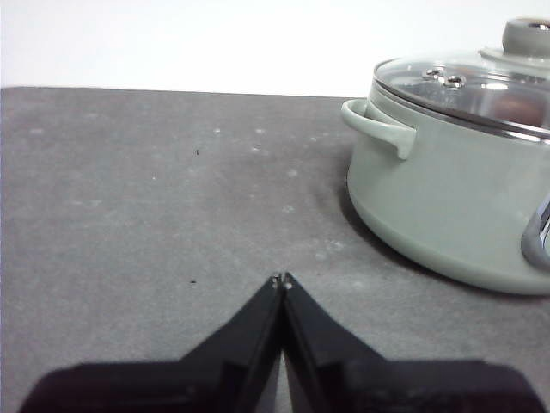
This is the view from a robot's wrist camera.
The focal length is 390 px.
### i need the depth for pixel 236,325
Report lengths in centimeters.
Close to 9.3 cm.

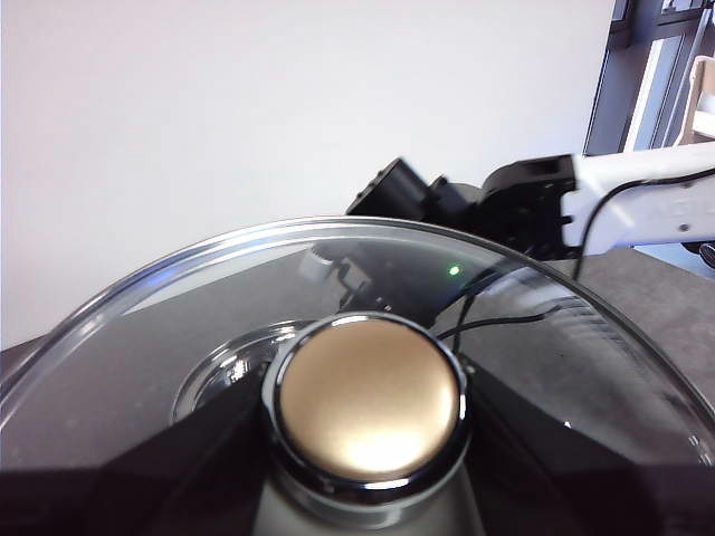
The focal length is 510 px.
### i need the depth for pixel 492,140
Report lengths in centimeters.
Close to 136.4 cm.

